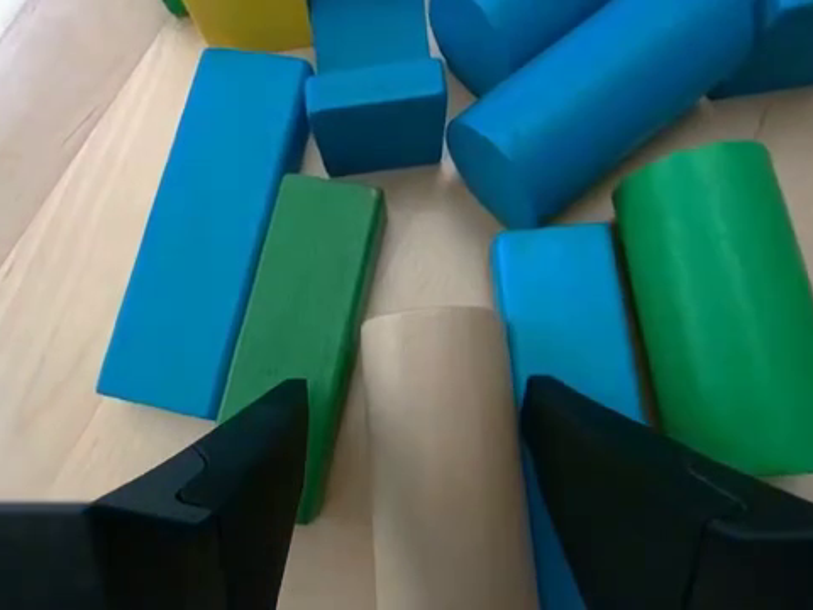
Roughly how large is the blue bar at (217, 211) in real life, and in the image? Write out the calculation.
Real size: about 7.9 cm
Edge pixels: (155, 405), (268, 55)
Apparent size = sqrt((268 - 155)^2 + (405 - 55)^2) = 368 px
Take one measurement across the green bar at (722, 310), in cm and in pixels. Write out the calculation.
Real size: about 5.6 cm
Edge pixels: (674, 155), (775, 475)
Apparent size = sqrt((775 - 674)^2 + (475 - 155)^2) = 336 px
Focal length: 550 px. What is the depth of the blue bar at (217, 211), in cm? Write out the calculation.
Distance = focal length * real size / apparent size = 550 * 7.9 / 368 = 11.8 cm
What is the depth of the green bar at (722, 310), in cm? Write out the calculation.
Distance = focal length * real size / apparent size = 550 * 5.6 / 336 = 9.2 cm
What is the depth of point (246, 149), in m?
0.12
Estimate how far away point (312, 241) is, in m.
0.11
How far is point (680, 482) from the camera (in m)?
0.06
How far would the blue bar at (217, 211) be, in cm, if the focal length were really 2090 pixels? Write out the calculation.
Distance = focal length * real size / apparent size = 2090 * 7.9 / 368 = 44.9 cm
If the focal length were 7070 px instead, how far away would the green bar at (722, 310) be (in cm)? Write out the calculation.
Distance = focal length * real size / apparent size = 7070 * 5.6 / 336 = 117.8 cm
